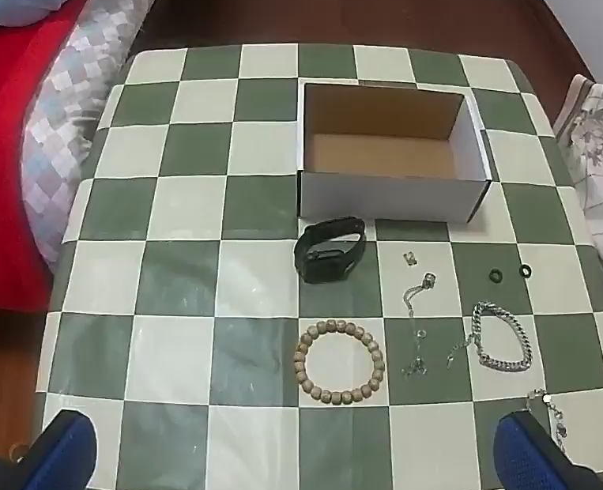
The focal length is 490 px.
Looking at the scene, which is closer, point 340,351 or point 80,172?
point 340,351

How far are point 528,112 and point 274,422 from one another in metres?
0.496

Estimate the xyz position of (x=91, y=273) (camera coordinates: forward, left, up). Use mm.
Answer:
(443, 205, -27)

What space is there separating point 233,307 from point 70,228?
20.2 cm

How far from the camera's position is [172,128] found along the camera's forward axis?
1.777ft

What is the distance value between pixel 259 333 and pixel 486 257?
0.235 meters

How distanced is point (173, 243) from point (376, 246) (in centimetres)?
19.7

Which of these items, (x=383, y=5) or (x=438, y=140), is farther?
(x=383, y=5)

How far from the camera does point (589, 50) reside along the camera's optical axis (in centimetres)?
119.9

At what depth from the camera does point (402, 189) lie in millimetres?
436

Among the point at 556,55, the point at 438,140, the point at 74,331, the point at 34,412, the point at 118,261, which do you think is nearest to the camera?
the point at 34,412

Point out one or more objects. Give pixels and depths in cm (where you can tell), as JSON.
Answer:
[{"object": "small clasp", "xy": [411, 257], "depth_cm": 45.8}, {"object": "green-and-cream checkered table", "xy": [178, 431], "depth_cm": 37.0}, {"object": "empty white cardboard box", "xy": [393, 197], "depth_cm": 44.9}, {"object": "thin silver chain", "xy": [408, 295]}, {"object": "black watch band", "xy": [328, 249]}, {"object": "chunky silver bracelet", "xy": [502, 340]}]

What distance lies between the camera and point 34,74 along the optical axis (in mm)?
536

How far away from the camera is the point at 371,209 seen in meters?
0.466

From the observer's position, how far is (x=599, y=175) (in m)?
0.807

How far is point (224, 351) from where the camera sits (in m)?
0.407

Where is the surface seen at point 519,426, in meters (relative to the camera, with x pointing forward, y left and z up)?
(0.095, -0.049, -0.040)

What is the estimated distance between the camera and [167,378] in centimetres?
39.3
